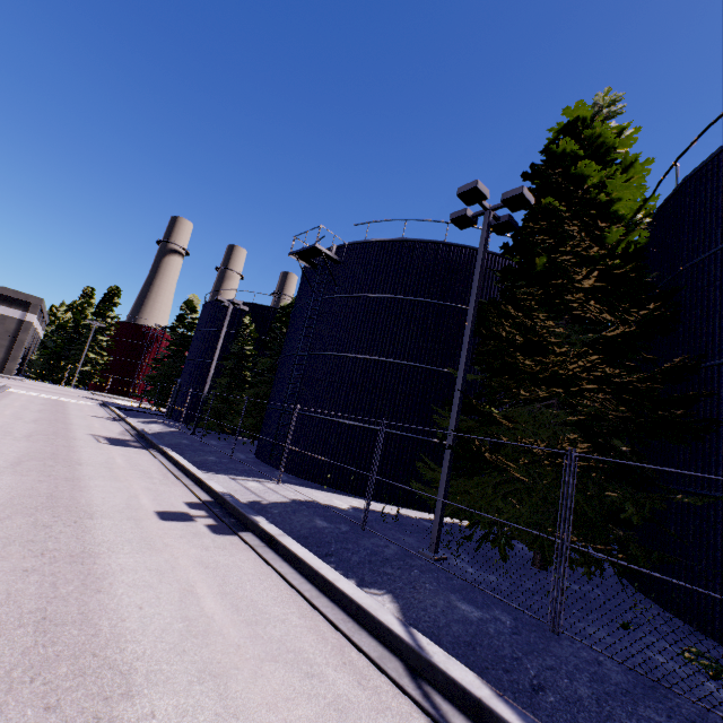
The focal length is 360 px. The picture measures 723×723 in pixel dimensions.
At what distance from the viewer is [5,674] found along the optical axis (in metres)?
3.22

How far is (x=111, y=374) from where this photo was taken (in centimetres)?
5859

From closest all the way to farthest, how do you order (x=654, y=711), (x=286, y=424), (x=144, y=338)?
1. (x=654, y=711)
2. (x=286, y=424)
3. (x=144, y=338)

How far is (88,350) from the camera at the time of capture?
54.8 m

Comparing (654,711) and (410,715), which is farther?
(654,711)

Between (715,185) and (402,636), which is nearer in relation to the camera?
(402,636)

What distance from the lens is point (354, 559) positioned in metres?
8.21

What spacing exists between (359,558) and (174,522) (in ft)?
13.8

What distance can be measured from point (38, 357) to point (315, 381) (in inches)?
2226

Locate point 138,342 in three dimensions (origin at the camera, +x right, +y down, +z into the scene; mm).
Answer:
(-36684, -3065, 59438)

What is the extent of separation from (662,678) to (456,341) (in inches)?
485

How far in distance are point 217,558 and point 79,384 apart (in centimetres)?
6082

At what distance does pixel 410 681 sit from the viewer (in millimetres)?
4215

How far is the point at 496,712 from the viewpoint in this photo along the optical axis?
3.72 metres

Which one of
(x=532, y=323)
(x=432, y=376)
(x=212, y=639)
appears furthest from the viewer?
(x=432, y=376)

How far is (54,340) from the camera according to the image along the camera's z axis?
53.6 metres

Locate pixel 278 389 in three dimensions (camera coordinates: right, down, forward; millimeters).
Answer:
(-4719, 1573, 20547)

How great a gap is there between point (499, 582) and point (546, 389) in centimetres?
482

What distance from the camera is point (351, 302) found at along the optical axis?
18.1 meters

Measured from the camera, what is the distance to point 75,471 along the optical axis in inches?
400

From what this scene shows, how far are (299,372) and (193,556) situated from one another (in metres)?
12.9

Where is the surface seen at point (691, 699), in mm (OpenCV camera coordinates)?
(4456, 4563, 4875)
